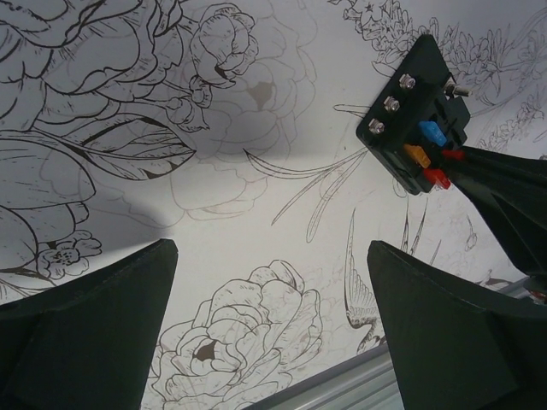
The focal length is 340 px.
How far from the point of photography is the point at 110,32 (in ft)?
0.382

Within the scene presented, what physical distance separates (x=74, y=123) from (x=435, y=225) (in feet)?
0.896

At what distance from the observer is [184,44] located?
5.12 inches

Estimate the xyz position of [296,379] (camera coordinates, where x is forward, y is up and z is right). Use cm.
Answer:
(27.1, -14.2, 1.8)

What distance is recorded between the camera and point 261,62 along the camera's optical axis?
0.489 feet

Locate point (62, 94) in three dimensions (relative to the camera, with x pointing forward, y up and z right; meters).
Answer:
(0.116, 0.039, -0.074)

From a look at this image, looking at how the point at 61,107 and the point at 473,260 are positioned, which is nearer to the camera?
the point at 61,107

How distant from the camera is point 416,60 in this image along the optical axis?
0.190m

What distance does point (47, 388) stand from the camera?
0.069 meters

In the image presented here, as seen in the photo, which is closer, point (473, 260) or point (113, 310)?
point (113, 310)

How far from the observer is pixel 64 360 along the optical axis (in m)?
0.071

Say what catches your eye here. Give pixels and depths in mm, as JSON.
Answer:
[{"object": "fuse box", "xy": [402, 111], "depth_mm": 192}]

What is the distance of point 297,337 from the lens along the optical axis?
0.249 metres

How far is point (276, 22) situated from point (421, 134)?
104 mm

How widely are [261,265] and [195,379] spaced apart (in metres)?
0.086

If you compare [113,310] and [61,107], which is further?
[61,107]

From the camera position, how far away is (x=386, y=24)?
17.5 centimetres

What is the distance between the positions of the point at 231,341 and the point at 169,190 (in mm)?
114
